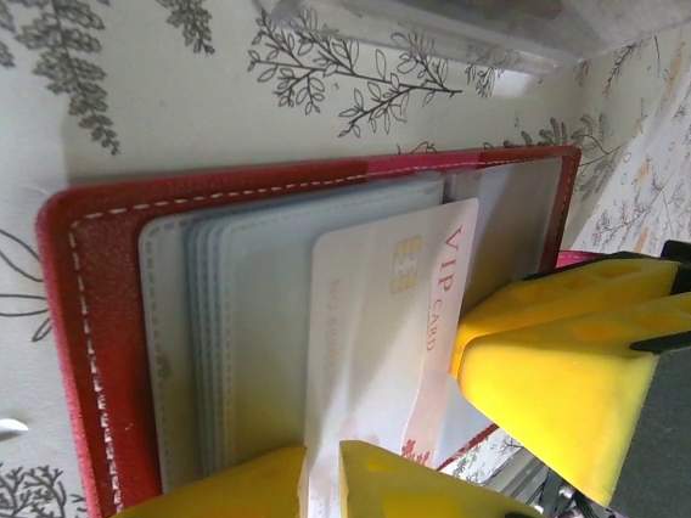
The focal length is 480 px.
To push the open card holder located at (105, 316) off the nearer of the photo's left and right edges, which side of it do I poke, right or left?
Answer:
right
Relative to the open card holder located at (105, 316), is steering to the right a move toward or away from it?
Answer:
away from
